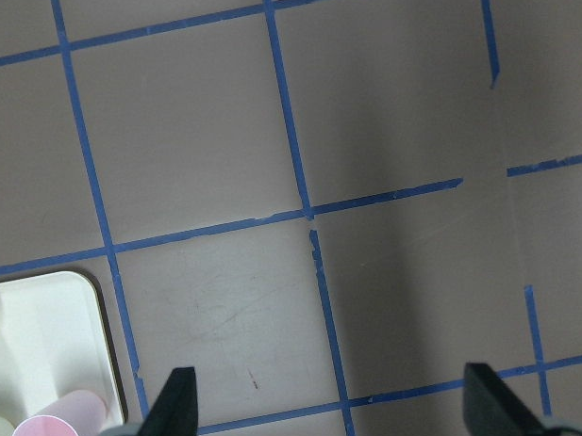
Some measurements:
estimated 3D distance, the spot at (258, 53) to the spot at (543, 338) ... 48.0 cm.
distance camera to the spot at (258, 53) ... 50.6 cm.
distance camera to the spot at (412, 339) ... 52.6 cm.
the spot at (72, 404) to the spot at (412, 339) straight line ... 39.7 cm.
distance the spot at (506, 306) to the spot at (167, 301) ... 40.6 cm.
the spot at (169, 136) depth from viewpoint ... 51.3 cm.
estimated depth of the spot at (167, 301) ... 52.6 cm.
